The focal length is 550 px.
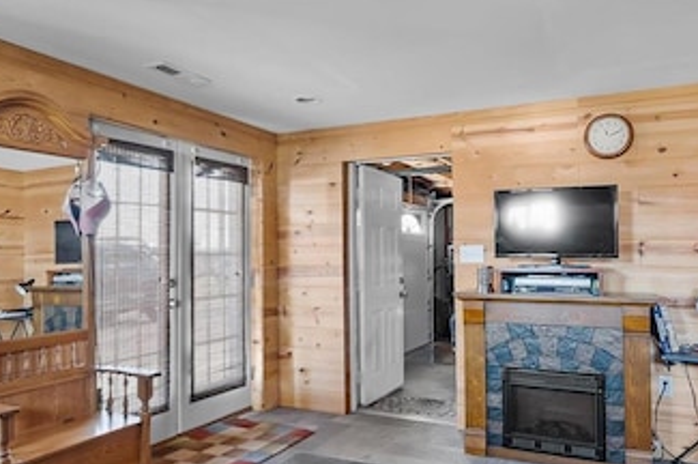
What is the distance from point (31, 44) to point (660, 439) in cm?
436

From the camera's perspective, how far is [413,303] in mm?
7599

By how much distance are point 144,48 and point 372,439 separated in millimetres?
2903

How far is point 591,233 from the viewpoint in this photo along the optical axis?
11.8 ft

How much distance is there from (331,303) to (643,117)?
2.73 m

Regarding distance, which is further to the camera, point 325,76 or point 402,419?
point 402,419

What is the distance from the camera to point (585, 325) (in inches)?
132

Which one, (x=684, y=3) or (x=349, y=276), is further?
(x=349, y=276)

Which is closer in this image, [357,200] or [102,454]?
[102,454]

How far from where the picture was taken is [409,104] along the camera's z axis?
13.3 ft

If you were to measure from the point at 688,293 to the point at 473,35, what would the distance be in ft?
7.02

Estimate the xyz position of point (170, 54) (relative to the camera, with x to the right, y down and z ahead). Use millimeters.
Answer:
(-949, -936, 3163)

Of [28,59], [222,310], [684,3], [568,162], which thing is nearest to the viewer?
[684,3]

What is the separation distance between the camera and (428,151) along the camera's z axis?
4.37m

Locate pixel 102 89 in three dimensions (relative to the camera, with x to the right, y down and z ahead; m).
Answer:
(-1.49, -0.84, 3.56)

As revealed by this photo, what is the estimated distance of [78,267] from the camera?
10.4 feet

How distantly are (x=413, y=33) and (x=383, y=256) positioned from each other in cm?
264

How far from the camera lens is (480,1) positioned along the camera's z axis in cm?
248

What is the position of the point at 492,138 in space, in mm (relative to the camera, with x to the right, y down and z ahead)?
(1085, -666, 4099)

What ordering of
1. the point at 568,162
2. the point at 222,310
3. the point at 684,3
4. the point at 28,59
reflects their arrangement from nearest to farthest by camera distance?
the point at 684,3 → the point at 28,59 → the point at 568,162 → the point at 222,310

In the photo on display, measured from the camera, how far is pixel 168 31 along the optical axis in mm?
2846

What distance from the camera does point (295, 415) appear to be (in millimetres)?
4552

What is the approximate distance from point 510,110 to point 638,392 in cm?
213
